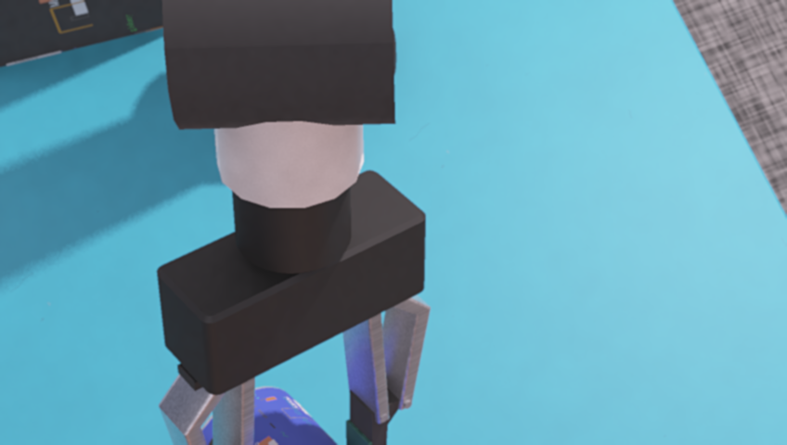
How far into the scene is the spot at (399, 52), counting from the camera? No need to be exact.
4 ft.

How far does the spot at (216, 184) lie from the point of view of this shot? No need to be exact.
4 ft.

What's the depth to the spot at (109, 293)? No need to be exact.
4 ft.

